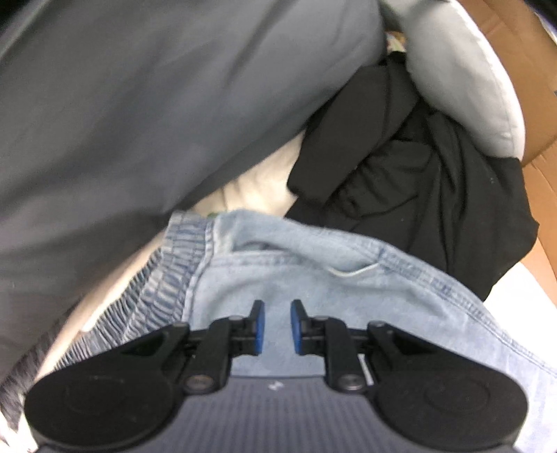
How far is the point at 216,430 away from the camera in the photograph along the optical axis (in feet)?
0.138

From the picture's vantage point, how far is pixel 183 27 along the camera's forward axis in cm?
9.1

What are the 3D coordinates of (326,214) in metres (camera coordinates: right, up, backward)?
(0.037, 0.021, -0.196)

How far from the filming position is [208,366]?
0.213ft

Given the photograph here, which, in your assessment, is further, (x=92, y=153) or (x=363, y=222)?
(x=363, y=222)

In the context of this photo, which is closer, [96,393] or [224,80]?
[96,393]

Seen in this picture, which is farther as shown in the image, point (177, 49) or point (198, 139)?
point (198, 139)

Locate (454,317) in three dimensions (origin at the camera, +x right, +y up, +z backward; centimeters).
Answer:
(15.1, -6.5, -17.8)

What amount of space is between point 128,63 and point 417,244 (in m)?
0.228

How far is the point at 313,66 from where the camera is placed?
14.9cm

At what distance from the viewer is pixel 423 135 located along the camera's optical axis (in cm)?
18.9

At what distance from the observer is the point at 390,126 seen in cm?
17.6

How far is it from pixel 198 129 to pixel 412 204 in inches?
6.62

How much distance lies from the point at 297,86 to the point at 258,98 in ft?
0.102

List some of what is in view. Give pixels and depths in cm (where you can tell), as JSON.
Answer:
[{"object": "jeans", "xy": [313, 279], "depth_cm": 19.0}, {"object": "elastic waistband", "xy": [170, 275]}]

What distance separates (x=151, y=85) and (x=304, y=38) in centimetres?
10.0

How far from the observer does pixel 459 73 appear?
14.4 centimetres

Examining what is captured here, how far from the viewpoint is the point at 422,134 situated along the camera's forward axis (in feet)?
0.619
